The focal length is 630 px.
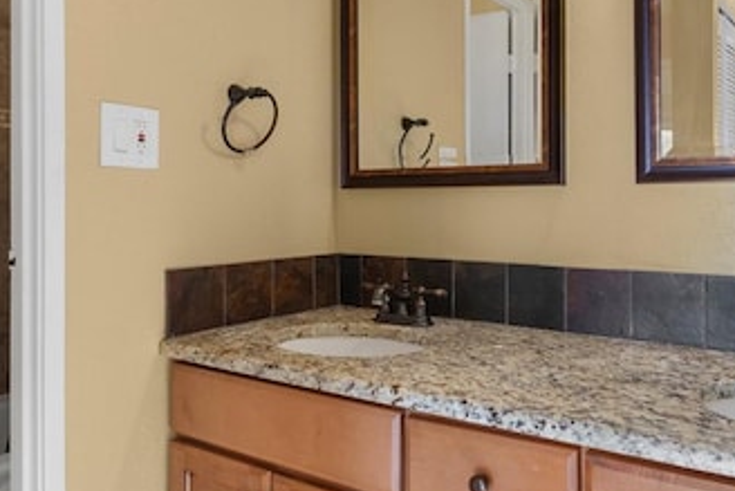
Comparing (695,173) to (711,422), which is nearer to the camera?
(711,422)

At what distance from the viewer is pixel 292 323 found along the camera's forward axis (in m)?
1.69

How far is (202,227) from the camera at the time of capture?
5.31ft

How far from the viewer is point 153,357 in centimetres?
152

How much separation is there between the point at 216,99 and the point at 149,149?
0.23 m

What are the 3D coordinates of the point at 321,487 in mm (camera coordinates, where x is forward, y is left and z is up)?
(1230, 77, -448)

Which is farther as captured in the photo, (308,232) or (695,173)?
(308,232)

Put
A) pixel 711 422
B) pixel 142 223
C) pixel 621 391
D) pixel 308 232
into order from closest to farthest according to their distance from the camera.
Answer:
pixel 711 422 → pixel 621 391 → pixel 142 223 → pixel 308 232

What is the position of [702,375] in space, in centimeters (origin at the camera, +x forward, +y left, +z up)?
(110, -61, -24)

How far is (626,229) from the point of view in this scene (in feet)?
4.69

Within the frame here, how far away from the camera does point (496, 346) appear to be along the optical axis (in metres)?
1.39

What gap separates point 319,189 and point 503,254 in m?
0.61

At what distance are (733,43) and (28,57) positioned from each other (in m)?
1.45

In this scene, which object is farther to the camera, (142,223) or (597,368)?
(142,223)

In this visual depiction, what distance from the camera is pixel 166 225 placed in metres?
1.54

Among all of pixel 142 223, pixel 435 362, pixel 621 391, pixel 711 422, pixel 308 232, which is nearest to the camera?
pixel 711 422

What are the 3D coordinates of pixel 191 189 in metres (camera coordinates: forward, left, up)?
(1.59, 0.41, 0.14)

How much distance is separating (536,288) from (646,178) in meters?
0.38

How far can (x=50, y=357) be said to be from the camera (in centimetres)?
135

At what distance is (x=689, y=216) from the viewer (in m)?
1.34

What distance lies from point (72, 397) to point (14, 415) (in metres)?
0.11

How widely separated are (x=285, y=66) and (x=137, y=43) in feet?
1.47

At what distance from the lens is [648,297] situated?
1384 mm
